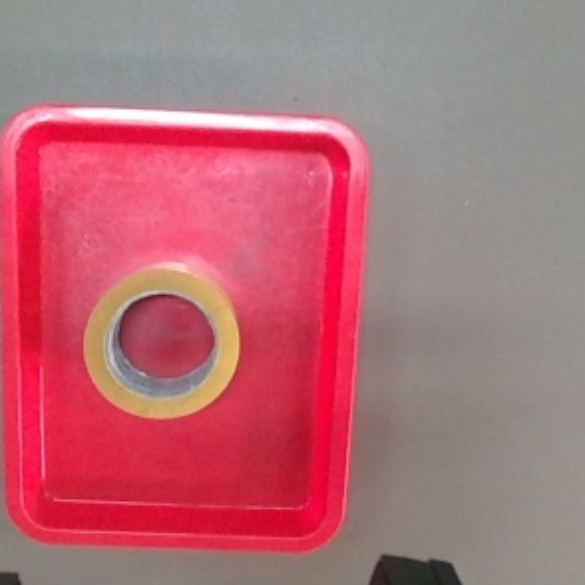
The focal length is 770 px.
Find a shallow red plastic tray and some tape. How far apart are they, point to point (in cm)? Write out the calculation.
Shallow red plastic tray: at (245, 203), depth ≈ 58.1 cm
Tape: at (152, 396), depth ≈ 56.5 cm
Difference in the image plane ≈ 15.9 cm
Depth difference = 58.1 - 56.5 = 1.6 cm
Distance = sqrt(difference in the image plane^2 + depth difference^2) = sqrt(15.9^2 + 1.6^2) = 16.0 cm
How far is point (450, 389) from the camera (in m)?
0.611
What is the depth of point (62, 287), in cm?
59.3
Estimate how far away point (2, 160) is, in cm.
54.5
